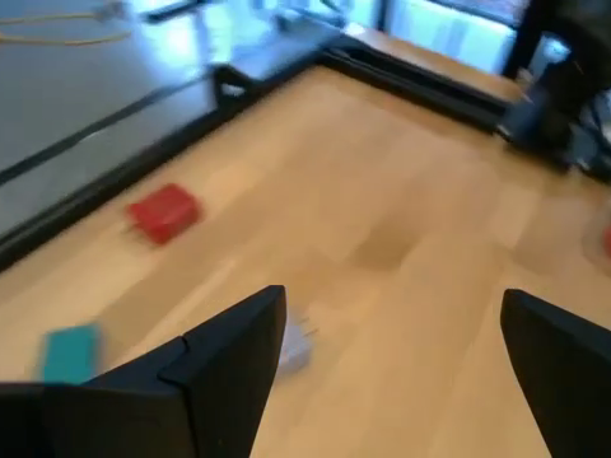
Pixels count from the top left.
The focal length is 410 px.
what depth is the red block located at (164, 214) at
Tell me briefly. About 39.0 cm.
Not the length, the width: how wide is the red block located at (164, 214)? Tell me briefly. It's about 5.8 cm across.
